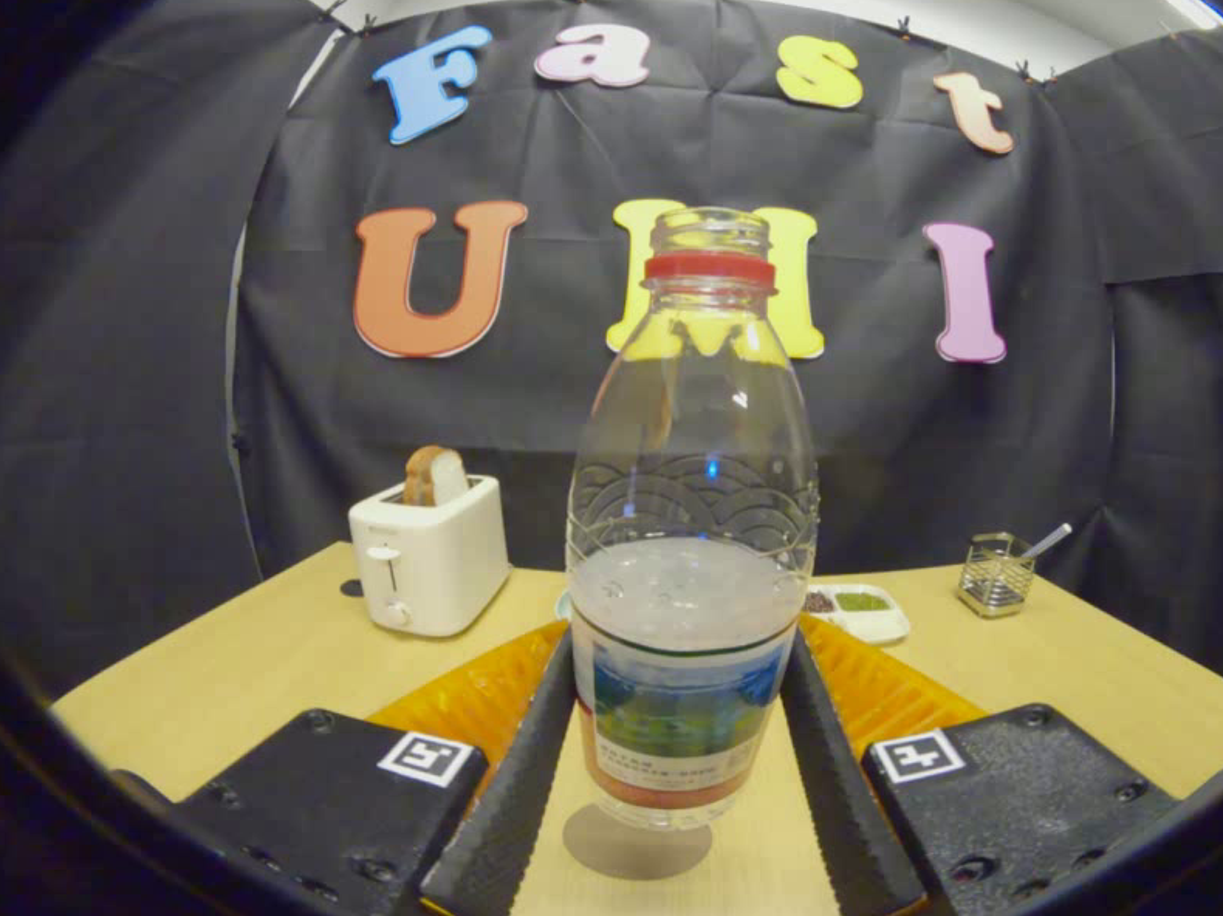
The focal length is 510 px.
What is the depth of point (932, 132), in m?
0.768
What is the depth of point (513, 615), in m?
0.521
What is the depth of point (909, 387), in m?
0.768
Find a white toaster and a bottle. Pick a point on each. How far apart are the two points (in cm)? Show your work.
White toaster: pixel (431, 545), depth ≈ 43.4 cm
Bottle: pixel (692, 522), depth ≈ 9.6 cm
Gap in the image plane ≈ 25.8 cm
Depth gap = 43.4 − 9.6 = 33.8 cm
Straight-line distance = √(gap in the image plane² + depth gap²) = √(25.8² + 33.8²) = 42.5 cm
